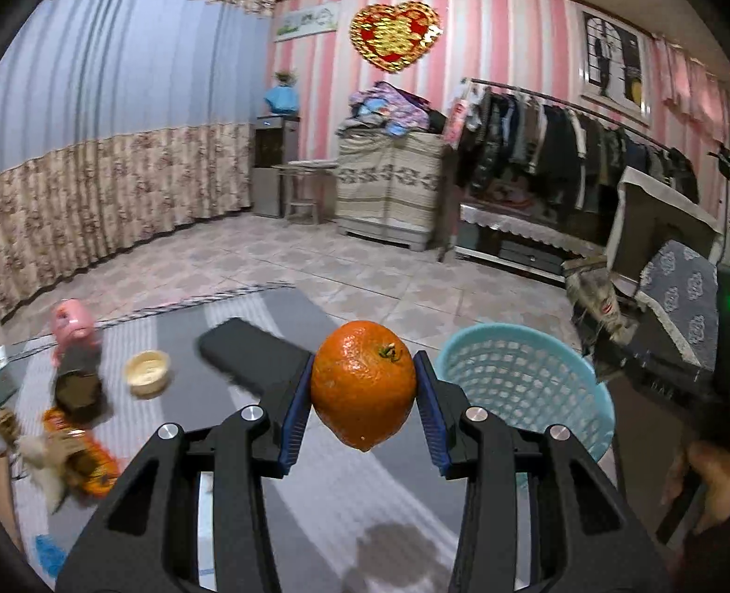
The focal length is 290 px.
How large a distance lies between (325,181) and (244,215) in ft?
3.205

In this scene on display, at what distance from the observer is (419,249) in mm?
2116

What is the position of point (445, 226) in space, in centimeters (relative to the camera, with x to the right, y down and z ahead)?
(63.4, -55.4, 217.2)

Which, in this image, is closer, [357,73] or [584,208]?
[584,208]

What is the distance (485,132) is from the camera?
1.530m

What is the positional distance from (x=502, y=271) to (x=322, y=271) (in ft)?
4.235

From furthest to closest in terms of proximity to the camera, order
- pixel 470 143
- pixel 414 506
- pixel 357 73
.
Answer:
pixel 357 73
pixel 470 143
pixel 414 506

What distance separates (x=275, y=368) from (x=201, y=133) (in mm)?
2699

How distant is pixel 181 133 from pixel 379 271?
82.77 inches

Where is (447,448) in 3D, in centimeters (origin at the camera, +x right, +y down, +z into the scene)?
(2.1, 4.0, 6.6)

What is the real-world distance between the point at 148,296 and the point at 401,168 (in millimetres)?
1816

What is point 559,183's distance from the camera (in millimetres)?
1423

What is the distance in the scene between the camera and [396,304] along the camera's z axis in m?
1.419

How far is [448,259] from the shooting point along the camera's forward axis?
6.697 ft

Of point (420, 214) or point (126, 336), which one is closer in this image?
point (126, 336)

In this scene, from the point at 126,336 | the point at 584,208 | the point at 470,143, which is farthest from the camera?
the point at 470,143

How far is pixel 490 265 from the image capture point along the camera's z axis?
2.024 meters

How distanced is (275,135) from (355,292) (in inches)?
76.11

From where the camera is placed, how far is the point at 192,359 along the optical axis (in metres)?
0.305

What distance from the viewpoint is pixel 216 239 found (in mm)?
2072

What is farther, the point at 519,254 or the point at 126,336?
the point at 519,254

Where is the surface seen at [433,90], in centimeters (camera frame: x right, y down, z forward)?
(57.6, -170.6, 190.5)

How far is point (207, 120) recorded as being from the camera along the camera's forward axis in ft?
6.531
